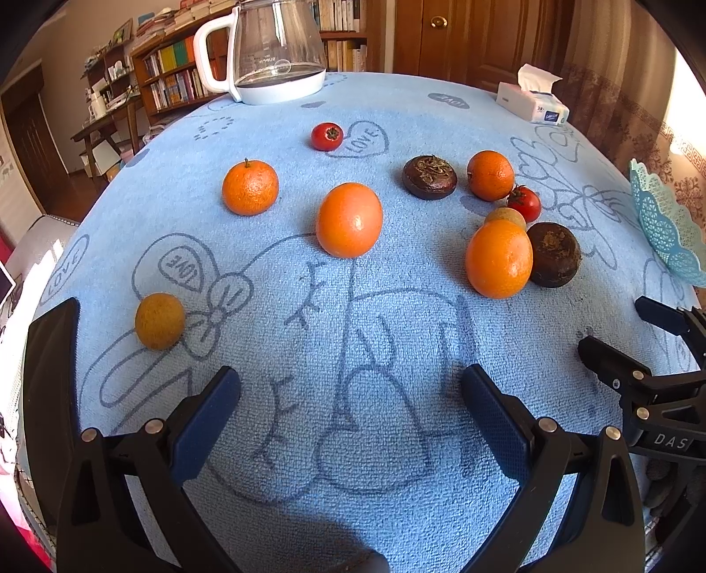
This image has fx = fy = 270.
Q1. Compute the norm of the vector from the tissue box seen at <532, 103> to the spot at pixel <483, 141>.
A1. 21.3 cm

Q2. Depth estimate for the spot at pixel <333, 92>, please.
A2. 32.9 cm

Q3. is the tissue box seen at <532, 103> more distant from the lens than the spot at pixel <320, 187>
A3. yes

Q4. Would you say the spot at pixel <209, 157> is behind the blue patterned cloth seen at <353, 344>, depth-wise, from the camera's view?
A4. yes

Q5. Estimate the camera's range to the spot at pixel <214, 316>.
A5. 12.8 cm

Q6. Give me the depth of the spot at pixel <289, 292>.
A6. 13.8 cm

